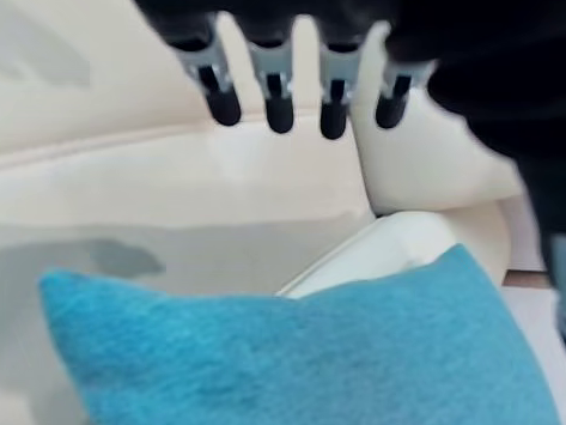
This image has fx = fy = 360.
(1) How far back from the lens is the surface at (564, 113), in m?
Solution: 0.063 meters
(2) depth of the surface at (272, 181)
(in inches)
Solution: 13.1 inches
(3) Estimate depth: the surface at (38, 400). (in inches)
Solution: 8.2 inches
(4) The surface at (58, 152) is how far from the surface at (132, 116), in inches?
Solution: 1.9 inches
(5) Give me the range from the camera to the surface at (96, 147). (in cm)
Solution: 23.2 centimeters
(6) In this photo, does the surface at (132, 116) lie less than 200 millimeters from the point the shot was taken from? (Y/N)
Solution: N
